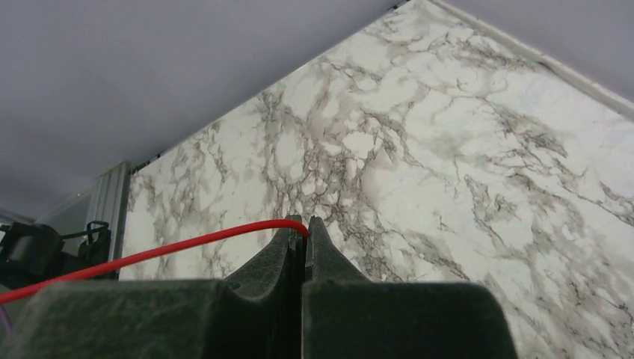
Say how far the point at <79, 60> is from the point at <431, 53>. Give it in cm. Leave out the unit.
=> 61.5
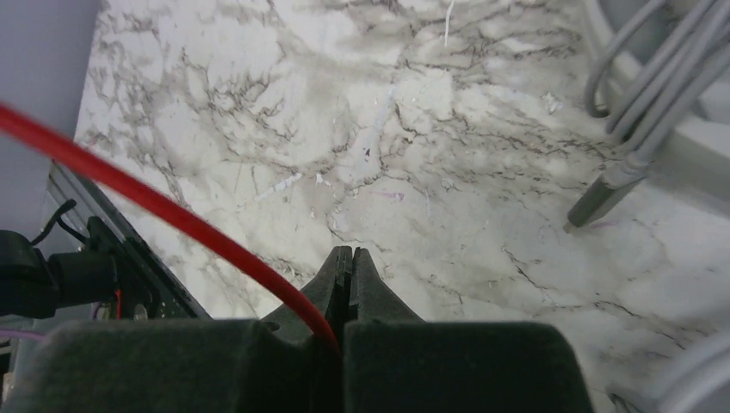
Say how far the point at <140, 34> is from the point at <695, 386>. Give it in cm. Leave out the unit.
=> 56.7
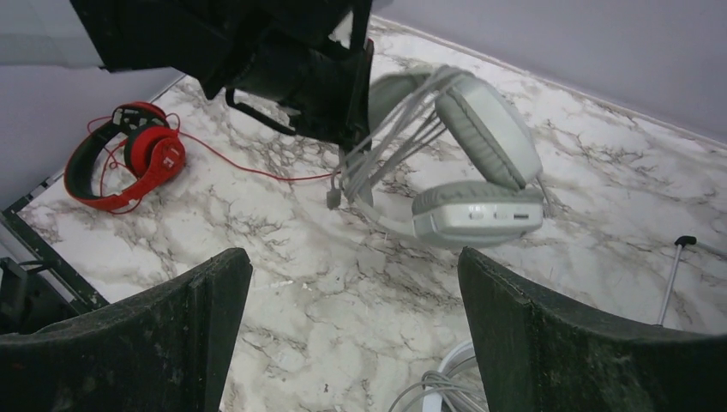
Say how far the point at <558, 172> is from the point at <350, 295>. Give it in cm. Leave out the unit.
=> 36.5
